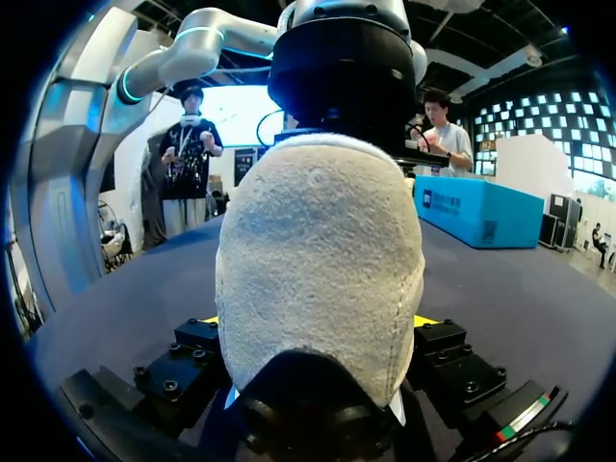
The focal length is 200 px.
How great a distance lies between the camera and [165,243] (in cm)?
31.7

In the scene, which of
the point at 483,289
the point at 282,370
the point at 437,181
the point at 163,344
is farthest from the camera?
the point at 437,181

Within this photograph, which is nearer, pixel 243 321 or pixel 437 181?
pixel 243 321

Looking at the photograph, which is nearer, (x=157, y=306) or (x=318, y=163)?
(x=318, y=163)

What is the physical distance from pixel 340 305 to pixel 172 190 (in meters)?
1.50

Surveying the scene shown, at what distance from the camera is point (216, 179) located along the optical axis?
3.27m

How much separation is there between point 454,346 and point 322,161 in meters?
0.09

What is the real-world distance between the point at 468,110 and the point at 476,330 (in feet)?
23.88

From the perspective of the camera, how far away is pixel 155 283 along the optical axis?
0.602 feet

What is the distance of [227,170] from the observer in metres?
3.68

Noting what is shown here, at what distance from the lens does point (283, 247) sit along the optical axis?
0.161 feet

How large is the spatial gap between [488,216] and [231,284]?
45.3cm

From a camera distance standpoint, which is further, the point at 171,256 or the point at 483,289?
the point at 171,256

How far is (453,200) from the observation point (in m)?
0.42

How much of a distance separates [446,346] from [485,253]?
36.8cm

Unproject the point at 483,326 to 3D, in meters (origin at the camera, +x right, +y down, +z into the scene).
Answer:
(0.152, 0.084, 0.130)

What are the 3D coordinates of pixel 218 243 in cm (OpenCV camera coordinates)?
(-18.8, 1.3, 33.4)

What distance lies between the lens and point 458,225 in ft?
1.30

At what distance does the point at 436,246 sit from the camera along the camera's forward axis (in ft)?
1.14

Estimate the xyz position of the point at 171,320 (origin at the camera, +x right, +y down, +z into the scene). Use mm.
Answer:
(-135, 75, 134)

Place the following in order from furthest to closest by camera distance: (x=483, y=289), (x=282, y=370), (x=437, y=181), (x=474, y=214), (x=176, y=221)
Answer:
1. (x=176, y=221)
2. (x=437, y=181)
3. (x=474, y=214)
4. (x=483, y=289)
5. (x=282, y=370)

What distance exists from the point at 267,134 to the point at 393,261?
1.96 meters

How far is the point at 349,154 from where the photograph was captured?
4.9cm
